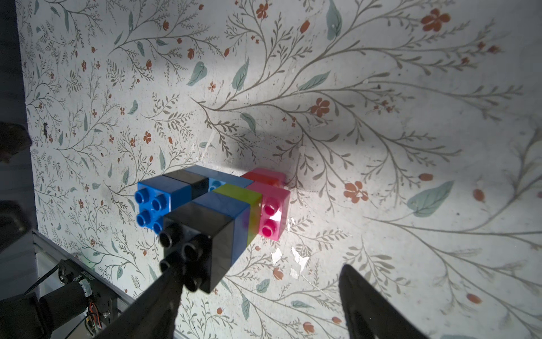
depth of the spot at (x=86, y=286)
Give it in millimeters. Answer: 380
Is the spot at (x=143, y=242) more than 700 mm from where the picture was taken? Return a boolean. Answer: False
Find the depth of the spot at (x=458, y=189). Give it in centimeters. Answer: 13.6
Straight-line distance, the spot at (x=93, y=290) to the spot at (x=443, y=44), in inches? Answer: 24.2
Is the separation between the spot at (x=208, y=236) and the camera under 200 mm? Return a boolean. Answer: True
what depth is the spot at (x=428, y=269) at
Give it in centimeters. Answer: 14.8
